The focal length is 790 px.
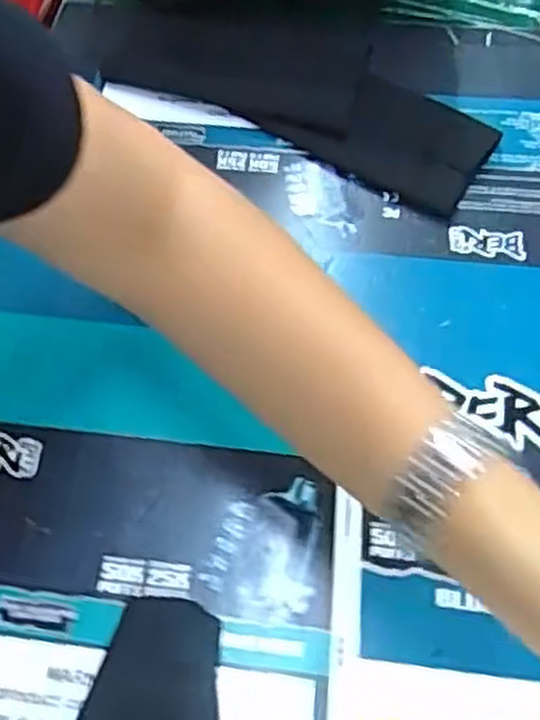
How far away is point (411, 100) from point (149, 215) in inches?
9.60

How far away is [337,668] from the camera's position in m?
0.364

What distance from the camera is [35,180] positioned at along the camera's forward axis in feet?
0.915

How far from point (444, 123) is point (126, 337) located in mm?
238

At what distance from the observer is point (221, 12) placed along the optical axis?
510 millimetres

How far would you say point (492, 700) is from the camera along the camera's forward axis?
0.359m

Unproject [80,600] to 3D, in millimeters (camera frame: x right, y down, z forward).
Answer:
(-83, 100, 371)

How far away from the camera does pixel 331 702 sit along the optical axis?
35.8 centimetres

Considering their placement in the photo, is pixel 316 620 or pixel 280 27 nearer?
pixel 316 620

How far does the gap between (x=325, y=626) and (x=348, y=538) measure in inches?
1.50

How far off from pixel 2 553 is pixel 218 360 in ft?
0.438

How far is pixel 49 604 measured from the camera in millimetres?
369

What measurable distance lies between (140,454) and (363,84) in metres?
0.267

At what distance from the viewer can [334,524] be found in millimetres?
390

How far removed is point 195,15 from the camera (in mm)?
513

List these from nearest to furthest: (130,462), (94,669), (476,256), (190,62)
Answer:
(94,669), (130,462), (476,256), (190,62)

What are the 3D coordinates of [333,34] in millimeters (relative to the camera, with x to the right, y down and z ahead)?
(42, -216, 496)

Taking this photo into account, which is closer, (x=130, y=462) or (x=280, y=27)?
(x=130, y=462)

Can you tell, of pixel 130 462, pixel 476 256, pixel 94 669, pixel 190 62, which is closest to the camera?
pixel 94 669

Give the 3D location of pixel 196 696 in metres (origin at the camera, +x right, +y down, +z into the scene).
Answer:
(-0.031, 0.131, 0.355)

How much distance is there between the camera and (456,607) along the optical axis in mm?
374

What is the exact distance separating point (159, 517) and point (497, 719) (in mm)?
159
